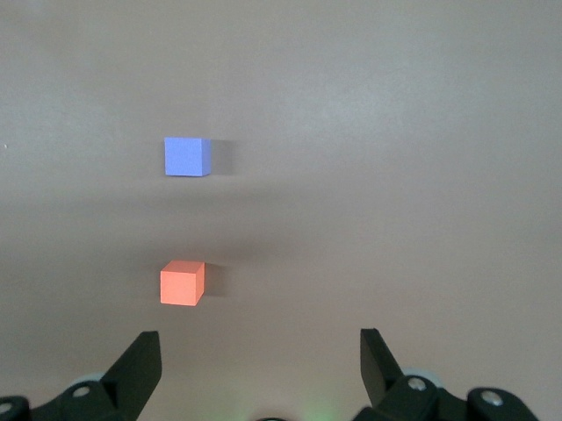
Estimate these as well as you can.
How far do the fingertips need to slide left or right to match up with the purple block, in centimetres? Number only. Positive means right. -13.7
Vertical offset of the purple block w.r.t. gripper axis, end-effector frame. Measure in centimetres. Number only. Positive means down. -10.0
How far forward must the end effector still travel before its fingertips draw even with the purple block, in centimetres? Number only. 38.8
